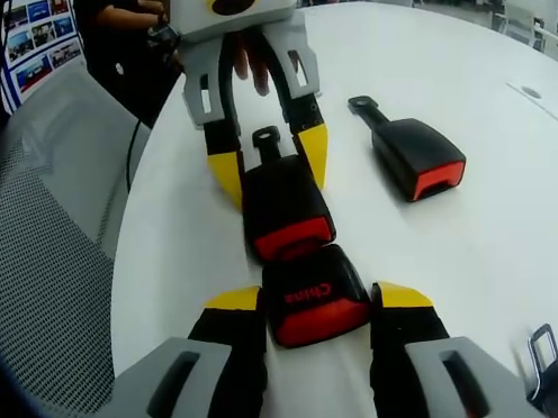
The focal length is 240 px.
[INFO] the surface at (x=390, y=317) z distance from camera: 8cm
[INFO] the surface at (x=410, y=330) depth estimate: 6cm
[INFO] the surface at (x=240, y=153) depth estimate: 17cm
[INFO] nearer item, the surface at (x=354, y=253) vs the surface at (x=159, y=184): The surface at (x=354, y=253)
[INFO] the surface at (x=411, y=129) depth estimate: 15cm
